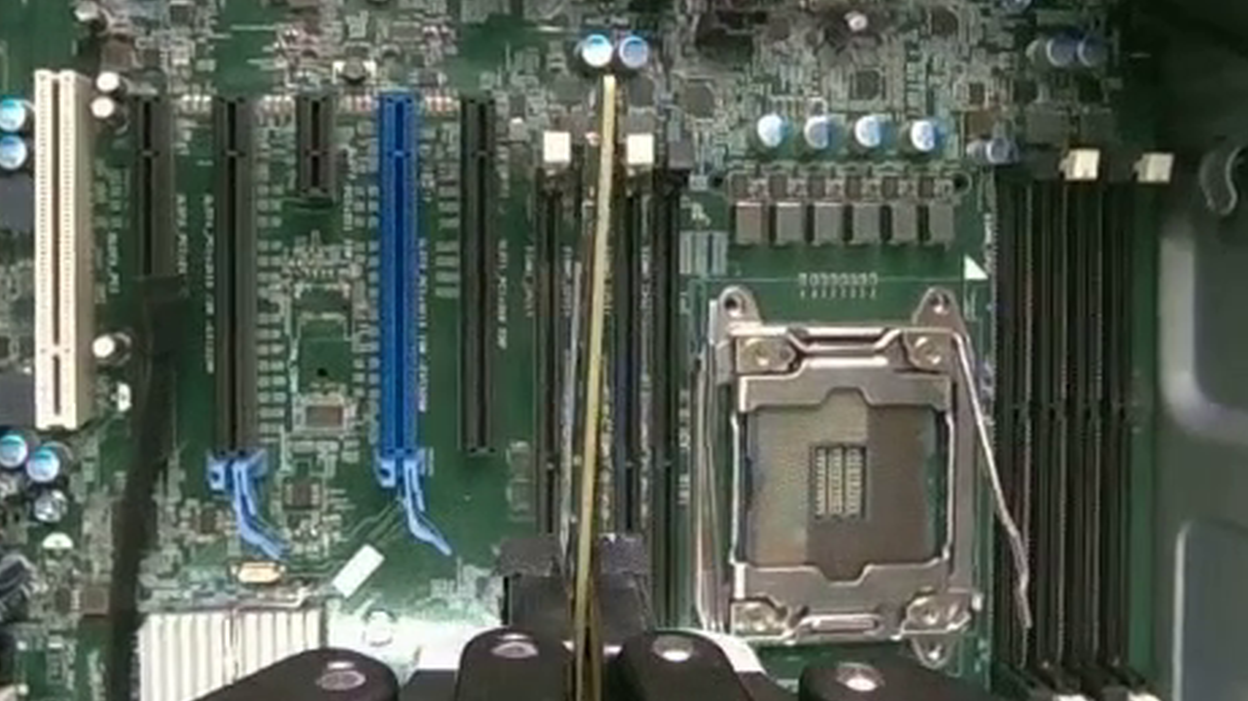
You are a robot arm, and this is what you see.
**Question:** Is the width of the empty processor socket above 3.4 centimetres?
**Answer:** yep

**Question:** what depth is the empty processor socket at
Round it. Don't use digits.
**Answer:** twenty-eight centimetres

